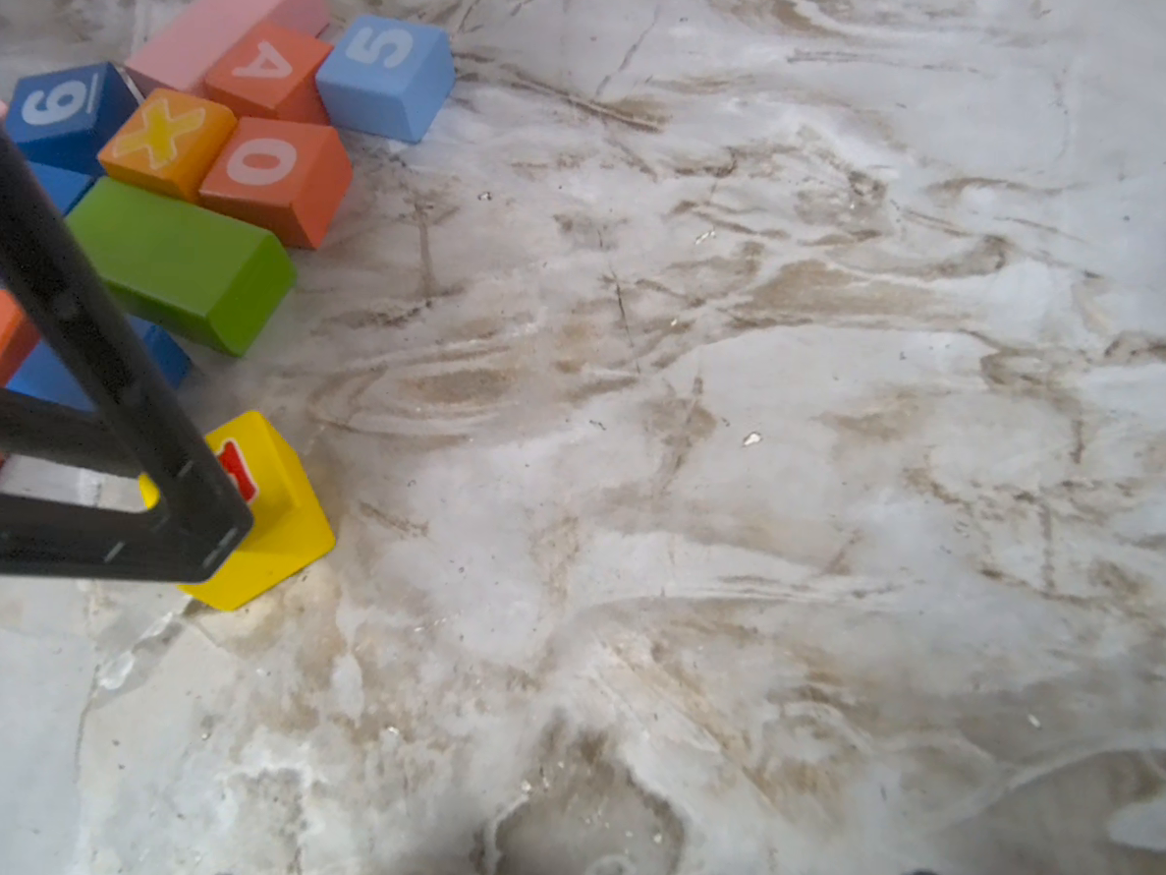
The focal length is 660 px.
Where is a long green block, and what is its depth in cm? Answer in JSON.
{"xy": [204, 273], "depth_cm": 16.8}
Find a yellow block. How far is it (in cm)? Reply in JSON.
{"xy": [289, 540], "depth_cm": 14.2}
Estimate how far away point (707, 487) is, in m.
0.15
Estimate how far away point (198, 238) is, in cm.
17.3
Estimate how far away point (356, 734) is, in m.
0.14
